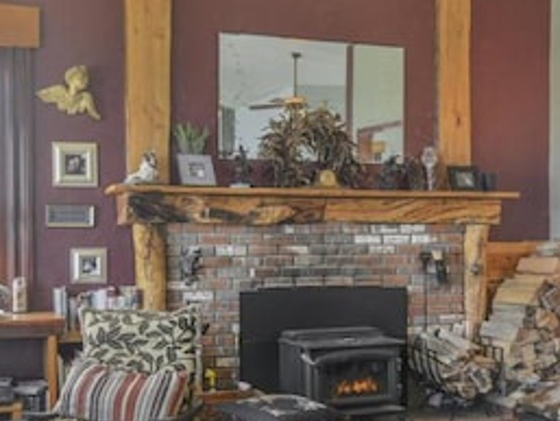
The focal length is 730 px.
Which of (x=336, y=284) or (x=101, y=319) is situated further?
(x=336, y=284)

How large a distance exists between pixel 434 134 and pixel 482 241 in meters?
0.75

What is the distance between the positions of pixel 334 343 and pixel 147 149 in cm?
152

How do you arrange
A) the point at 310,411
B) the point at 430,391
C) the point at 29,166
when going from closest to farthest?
the point at 310,411 < the point at 29,166 < the point at 430,391

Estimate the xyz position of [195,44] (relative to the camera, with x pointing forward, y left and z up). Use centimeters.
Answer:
(434, 51, 97)

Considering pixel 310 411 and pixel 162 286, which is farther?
pixel 162 286

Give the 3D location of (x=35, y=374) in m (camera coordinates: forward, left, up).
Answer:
(3.79, 1.31, -0.88)

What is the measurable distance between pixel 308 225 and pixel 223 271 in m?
0.61

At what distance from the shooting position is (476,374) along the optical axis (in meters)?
4.50

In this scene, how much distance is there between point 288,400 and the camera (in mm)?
2971

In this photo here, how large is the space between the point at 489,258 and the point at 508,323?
1.55 ft

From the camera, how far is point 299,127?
14.5ft

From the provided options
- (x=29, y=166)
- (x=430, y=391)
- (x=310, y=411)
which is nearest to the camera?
(x=310, y=411)

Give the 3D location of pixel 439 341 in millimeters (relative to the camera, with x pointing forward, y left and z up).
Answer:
(4620, -981, -821)

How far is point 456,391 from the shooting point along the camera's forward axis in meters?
4.50

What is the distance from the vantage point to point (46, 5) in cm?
402

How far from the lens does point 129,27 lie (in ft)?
13.6

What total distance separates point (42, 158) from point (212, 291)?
121cm

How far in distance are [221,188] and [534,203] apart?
1.93 meters

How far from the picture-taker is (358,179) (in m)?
4.65

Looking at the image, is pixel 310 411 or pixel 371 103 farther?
pixel 371 103

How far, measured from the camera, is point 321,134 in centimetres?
445

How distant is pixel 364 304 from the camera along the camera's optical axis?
15.0 ft
